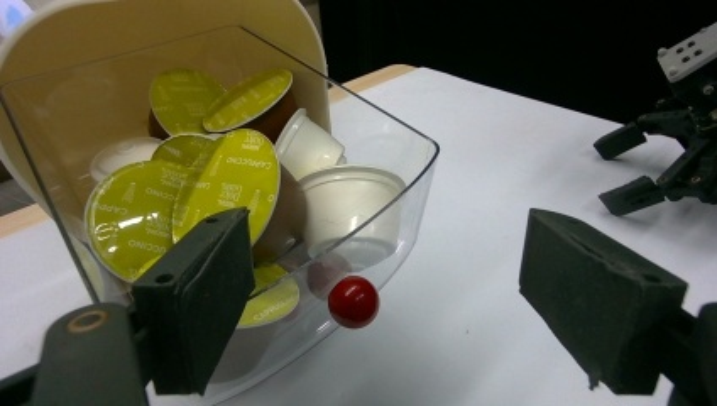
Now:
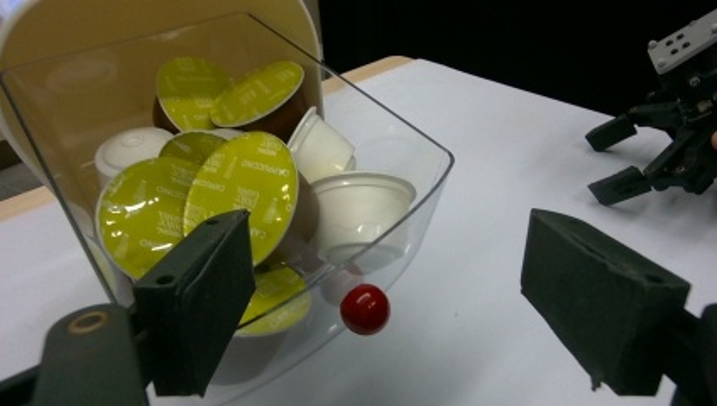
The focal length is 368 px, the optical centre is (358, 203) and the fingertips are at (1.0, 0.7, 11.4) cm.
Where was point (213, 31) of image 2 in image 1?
[206, 40]
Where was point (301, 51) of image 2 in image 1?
[295, 60]
